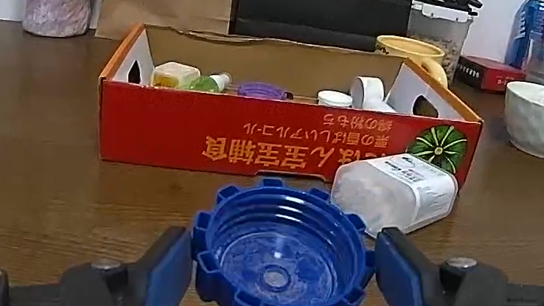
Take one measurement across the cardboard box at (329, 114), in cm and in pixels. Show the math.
Physical span ~ 32.5 cm
Edges: (99, 90), (480, 130)
Apparent span = sqrt((480 - 99)**2 + (130 - 90)**2) = 383 px
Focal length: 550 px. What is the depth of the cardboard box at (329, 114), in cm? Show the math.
Depth = focal length * physical span / apparent span = 550 * 32.5 / 383 = 46.7 cm
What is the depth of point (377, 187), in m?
0.394
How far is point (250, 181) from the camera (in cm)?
45.0
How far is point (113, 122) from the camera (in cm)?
43.0
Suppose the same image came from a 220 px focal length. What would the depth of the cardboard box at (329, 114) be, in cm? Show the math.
Depth = focal length * physical span / apparent span = 220 * 32.5 / 383 = 18.7 cm
